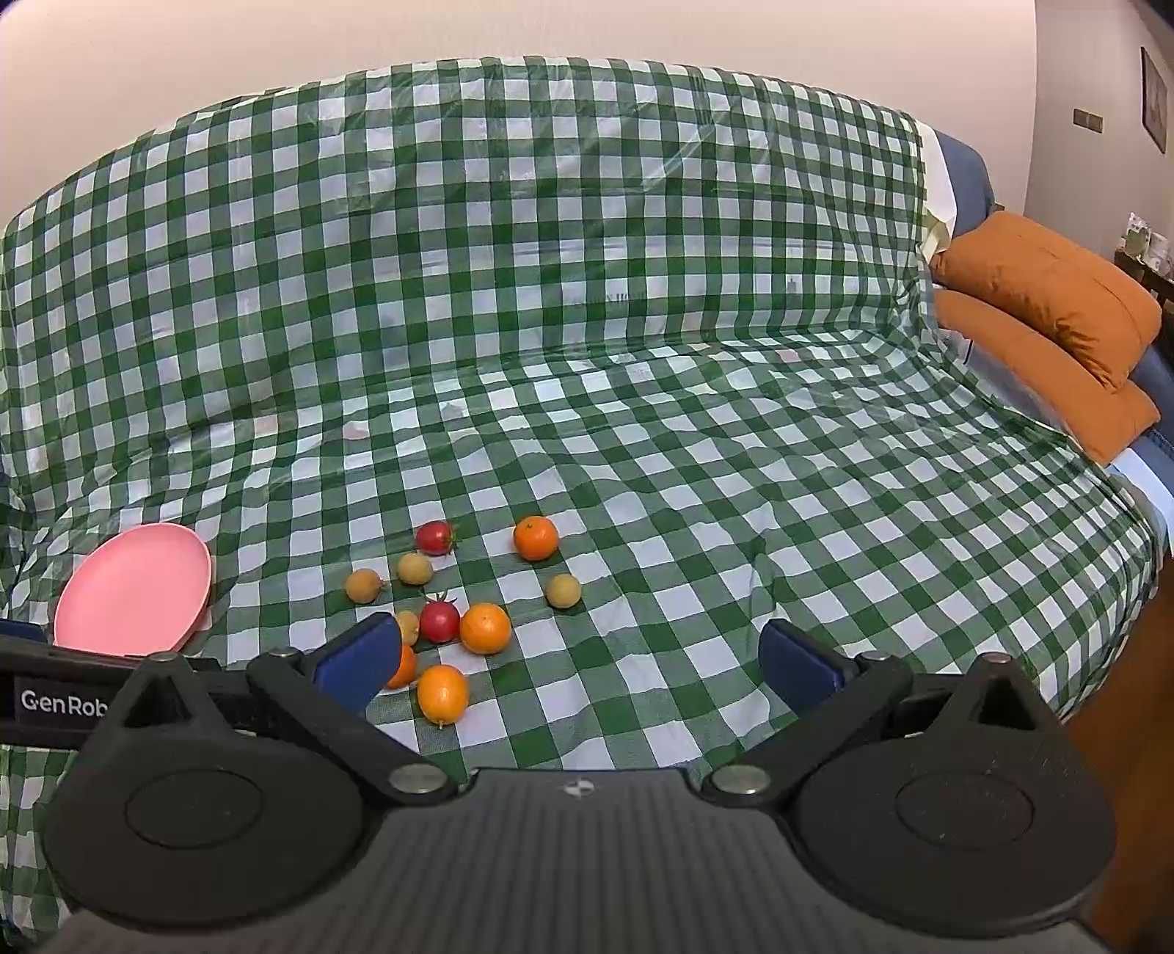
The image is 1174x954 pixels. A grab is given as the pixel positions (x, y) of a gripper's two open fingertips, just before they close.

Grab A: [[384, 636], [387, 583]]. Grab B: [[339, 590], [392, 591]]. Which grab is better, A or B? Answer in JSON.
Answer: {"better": "B", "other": "slips"}

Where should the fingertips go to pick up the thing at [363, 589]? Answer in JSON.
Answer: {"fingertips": [[341, 589], [390, 591]]}

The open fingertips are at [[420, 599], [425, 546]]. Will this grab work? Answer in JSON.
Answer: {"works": false, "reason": "blocked"}

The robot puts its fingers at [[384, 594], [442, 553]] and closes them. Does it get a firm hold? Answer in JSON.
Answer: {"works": false, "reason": "blocked"}

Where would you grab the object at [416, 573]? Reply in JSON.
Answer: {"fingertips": [[397, 552], [433, 596]]}

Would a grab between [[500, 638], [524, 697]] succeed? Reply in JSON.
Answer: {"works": false, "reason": "finger_hits_object"}

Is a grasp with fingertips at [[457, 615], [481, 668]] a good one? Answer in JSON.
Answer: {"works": false, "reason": "slips"}

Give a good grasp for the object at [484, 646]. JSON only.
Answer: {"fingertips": [[449, 644], [523, 628]]}

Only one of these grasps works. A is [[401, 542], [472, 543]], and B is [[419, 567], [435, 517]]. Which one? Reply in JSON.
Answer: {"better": "A", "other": "blocked"}

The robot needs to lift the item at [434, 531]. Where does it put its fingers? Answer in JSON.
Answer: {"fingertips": [[412, 531], [464, 550]]}

